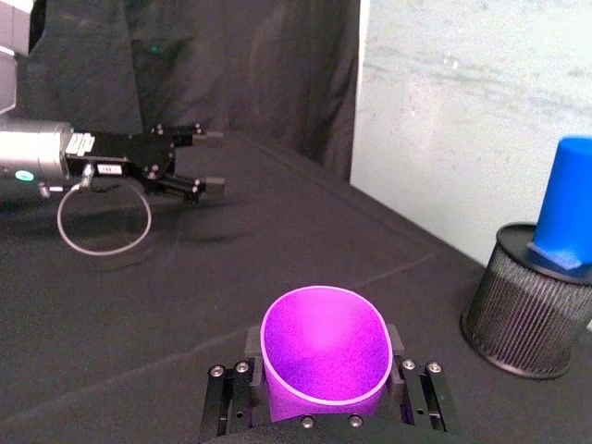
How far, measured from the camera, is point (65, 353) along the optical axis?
286 millimetres

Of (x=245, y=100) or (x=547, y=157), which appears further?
(x=245, y=100)

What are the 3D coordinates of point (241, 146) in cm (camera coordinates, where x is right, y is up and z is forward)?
(-11.1, 15.9, 76.0)

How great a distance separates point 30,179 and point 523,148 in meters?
0.702

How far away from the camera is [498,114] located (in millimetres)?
643

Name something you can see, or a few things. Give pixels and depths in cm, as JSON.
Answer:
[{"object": "purple cup", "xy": [325, 351], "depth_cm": 17.0}]

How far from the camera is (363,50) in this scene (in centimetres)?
91.8

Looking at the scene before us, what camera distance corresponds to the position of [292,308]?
162 millimetres

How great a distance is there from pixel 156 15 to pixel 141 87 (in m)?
0.138

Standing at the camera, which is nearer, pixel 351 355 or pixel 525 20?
pixel 351 355

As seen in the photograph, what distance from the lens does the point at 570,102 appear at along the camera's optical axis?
21.32 inches

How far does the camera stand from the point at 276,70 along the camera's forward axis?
2.717 ft

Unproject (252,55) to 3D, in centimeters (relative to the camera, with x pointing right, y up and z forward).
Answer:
(-9.3, 36.8, 79.4)

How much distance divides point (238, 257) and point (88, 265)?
15.9 cm

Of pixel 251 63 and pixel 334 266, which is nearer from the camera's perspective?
pixel 334 266

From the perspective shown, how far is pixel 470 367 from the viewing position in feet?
0.973

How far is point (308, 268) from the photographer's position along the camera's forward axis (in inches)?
15.95

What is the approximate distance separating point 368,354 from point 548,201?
0.207m
